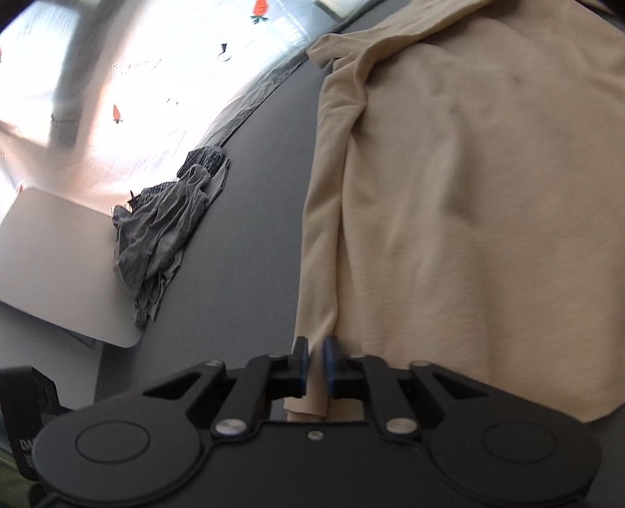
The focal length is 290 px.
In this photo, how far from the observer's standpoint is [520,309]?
99 millimetres

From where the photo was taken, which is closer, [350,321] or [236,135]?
[350,321]

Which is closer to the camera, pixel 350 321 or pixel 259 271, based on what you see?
pixel 350 321

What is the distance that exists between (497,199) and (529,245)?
0.100ft

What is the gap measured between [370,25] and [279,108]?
0.754ft

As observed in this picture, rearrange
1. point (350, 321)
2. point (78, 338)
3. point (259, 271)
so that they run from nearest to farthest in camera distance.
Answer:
point (350, 321), point (259, 271), point (78, 338)

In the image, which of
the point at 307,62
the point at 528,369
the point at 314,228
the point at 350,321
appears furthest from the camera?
the point at 307,62

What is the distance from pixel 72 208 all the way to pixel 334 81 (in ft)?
2.77

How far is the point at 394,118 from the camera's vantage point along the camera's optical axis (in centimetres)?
19.9

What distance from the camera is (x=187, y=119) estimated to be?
63.6cm

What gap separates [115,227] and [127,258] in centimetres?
26.8

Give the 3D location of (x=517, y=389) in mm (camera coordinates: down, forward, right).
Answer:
(47, 88, 79)

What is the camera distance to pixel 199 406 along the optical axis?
0.07 metres

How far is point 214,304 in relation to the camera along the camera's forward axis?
0.34 metres

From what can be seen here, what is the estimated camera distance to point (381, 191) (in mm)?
182

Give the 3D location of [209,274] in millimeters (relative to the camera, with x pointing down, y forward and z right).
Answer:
(4, 384, -150)

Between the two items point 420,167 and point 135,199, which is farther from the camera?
point 135,199

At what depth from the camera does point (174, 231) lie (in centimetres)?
54.6

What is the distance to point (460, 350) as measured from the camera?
10.8 centimetres

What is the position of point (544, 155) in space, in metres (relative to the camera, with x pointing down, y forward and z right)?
(-0.059, 0.105, 0.115)

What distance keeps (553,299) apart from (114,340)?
0.80 meters

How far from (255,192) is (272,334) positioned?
0.22 m

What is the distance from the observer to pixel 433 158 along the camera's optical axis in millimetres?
159
